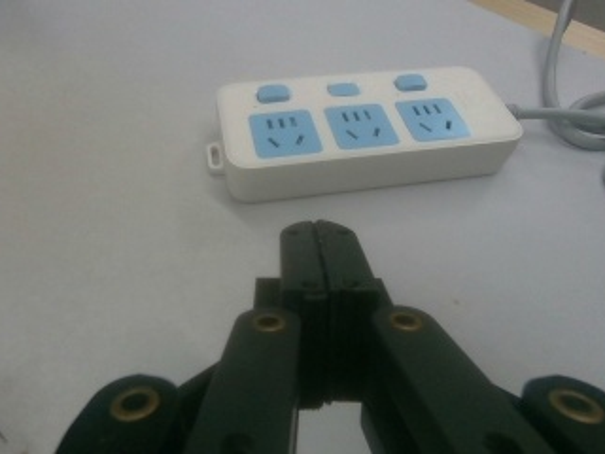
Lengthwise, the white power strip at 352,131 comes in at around 17.5 cm.
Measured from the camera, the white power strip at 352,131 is 22.0 cm away.
